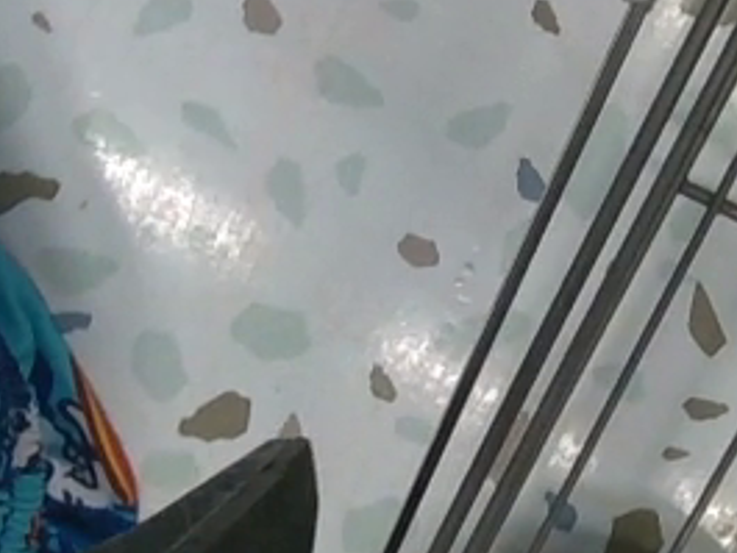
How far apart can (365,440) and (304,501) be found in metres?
0.135

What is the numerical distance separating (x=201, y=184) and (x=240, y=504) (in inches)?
6.51

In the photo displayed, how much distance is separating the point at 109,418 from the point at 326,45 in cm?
11.1

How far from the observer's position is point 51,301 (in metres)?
0.289

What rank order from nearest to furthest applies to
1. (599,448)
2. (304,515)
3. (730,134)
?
(304,515) < (730,134) < (599,448)

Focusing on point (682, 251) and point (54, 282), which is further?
point (54, 282)

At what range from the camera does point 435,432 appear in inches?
10.94

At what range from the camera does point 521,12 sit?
0.251 m

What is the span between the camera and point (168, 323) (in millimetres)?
285

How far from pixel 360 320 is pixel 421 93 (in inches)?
2.28

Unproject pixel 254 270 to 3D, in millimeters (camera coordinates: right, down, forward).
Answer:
(-27, -1, 277)

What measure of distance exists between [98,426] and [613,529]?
0.441ft

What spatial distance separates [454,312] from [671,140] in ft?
0.219

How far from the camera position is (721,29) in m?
0.243

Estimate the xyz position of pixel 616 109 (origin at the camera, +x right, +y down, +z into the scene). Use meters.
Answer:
(0.058, -0.039, 0.251)

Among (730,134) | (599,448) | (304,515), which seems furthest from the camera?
(599,448)

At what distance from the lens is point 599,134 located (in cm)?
25.3

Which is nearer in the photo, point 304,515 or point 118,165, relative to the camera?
point 304,515

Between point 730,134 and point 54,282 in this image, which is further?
point 54,282

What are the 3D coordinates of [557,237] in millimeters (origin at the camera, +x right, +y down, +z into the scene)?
(46, -9, 261)

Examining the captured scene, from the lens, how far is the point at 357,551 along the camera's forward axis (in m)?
0.289

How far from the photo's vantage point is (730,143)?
24.8cm

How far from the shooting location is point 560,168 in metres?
0.257
